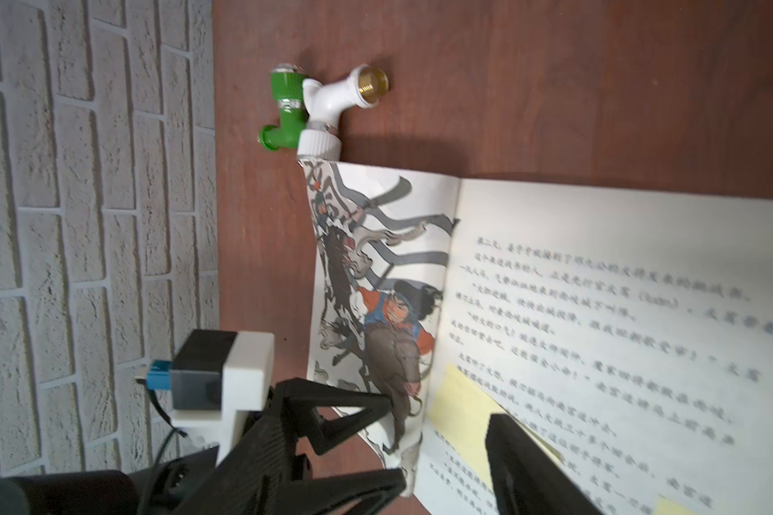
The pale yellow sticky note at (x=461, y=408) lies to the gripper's right.
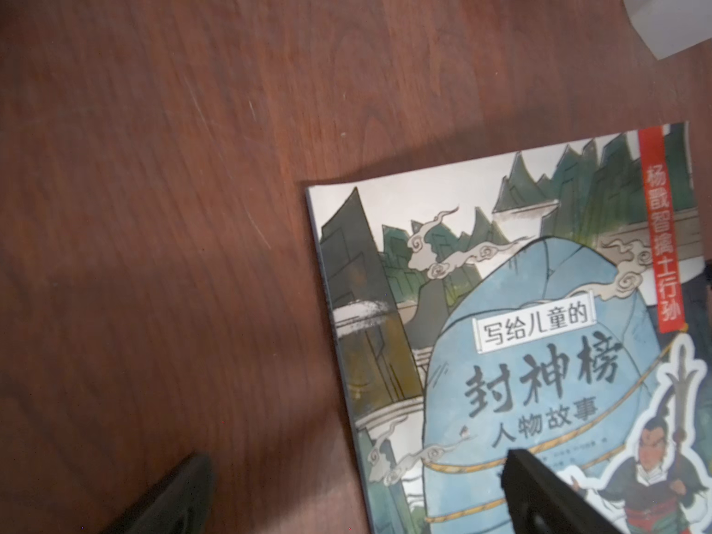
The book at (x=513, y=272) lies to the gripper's right.
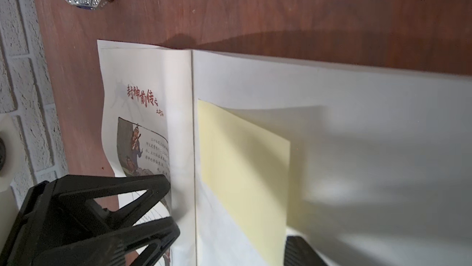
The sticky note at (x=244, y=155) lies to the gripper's right.
